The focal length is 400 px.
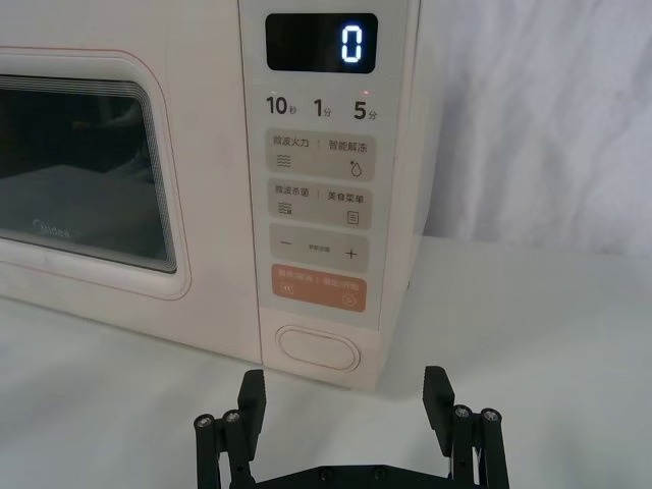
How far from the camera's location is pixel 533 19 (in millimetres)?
473

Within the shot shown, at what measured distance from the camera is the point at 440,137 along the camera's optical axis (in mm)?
550

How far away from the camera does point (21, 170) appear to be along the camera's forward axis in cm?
27.1

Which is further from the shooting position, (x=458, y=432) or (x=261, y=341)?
(x=261, y=341)

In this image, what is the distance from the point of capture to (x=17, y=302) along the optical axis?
36.3 centimetres

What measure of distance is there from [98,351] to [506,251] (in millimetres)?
441

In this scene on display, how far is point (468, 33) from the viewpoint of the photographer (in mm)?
493

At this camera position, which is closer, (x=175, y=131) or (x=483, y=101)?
(x=175, y=131)

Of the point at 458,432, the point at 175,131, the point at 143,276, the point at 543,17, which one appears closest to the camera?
the point at 458,432

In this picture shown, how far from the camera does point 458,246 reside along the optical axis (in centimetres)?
49.4

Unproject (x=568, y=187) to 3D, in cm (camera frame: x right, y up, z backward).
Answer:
(33.1, 8.0, -54.0)

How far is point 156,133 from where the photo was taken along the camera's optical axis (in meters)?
0.23

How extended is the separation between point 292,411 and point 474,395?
0.13 metres

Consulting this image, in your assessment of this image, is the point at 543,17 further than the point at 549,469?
Yes

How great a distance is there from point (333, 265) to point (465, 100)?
0.40m

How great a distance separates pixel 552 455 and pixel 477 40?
46.1cm

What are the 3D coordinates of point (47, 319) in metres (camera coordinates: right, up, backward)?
(-0.241, -0.063, -0.344)

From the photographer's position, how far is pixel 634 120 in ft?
1.62

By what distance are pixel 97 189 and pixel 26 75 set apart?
7.3 cm

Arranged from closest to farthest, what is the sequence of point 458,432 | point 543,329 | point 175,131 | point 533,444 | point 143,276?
point 458,432
point 175,131
point 533,444
point 143,276
point 543,329

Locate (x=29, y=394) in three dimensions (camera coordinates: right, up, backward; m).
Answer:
(-0.204, -0.102, -0.273)

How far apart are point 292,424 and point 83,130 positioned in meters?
0.23

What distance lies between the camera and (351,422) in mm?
260
